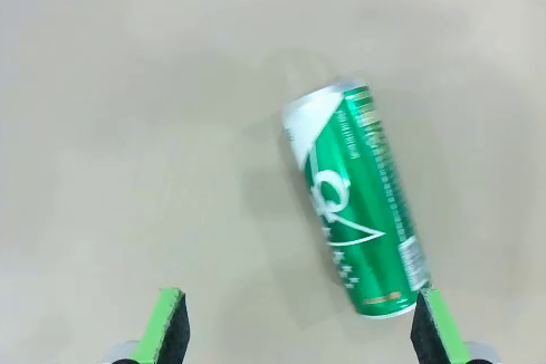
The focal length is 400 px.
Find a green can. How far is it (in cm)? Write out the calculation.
Position in the image: (334, 128)
Endpoints: (320, 90), (397, 313)
Span in pixels = √((397 − 320)² + (313 − 90)²) = 236 px
True span ≈ 13.1 cm
Depth = focal length × true span / span in pixels = 400 × 13.1 / 236 = 22.2 cm
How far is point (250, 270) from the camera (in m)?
0.26
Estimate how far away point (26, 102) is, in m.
0.22
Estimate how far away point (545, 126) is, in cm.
28.3
